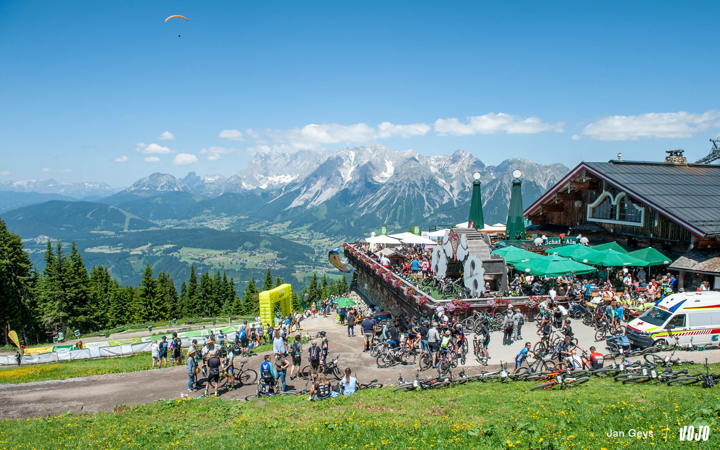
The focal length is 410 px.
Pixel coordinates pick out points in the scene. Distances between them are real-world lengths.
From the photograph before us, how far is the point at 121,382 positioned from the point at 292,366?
6.89 metres

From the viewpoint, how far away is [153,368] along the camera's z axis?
19.0m

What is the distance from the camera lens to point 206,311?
72875 mm

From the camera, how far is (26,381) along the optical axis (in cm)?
1730

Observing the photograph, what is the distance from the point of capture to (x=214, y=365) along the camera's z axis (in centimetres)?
1392

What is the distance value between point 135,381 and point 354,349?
8.99 meters

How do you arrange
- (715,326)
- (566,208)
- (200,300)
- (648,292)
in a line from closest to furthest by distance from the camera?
(715,326)
(648,292)
(566,208)
(200,300)

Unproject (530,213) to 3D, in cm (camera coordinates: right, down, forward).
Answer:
(1568, -106, 3784)

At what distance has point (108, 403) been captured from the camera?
13.9 metres

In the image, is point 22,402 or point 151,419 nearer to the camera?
point 151,419

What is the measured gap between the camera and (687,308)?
14.0m

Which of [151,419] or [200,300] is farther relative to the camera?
[200,300]

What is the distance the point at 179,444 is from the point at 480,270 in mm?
15462

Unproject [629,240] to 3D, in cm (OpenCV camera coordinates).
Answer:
(1826, 105, 2784)

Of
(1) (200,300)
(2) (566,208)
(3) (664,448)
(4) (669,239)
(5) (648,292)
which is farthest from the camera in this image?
(1) (200,300)

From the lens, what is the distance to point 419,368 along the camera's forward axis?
1494 centimetres

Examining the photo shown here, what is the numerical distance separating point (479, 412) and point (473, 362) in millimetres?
5605

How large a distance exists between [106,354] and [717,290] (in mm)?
35407

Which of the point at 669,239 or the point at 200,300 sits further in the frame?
the point at 200,300

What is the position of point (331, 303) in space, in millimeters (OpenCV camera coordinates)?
(-2754, 7453, 39125)

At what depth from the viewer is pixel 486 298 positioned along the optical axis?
1912 centimetres

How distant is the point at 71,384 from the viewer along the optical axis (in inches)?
644

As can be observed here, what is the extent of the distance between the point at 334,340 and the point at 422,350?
7382 millimetres
